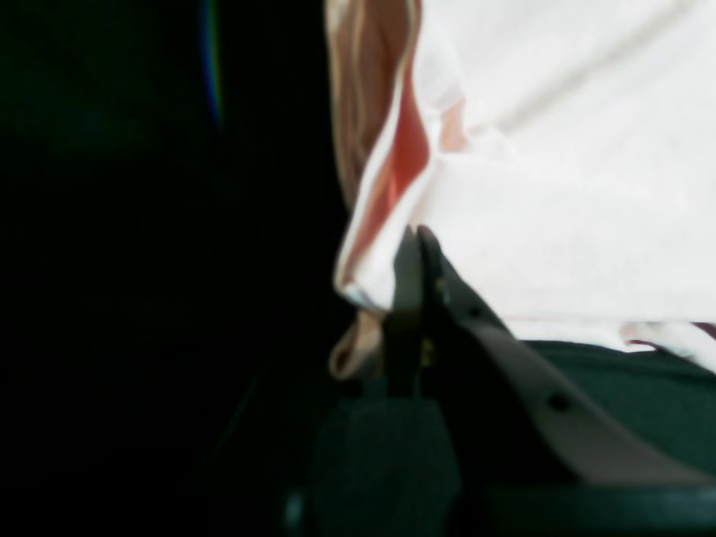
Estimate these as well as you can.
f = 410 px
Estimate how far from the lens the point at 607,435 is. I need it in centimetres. 5.6 centimetres.
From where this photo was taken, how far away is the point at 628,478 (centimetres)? 4.8 centimetres.
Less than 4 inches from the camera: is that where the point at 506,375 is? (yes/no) Yes.
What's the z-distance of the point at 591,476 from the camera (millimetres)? 48 millimetres.
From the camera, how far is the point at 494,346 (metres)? 0.075 metres.
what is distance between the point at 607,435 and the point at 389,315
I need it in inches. 2.0 inches.
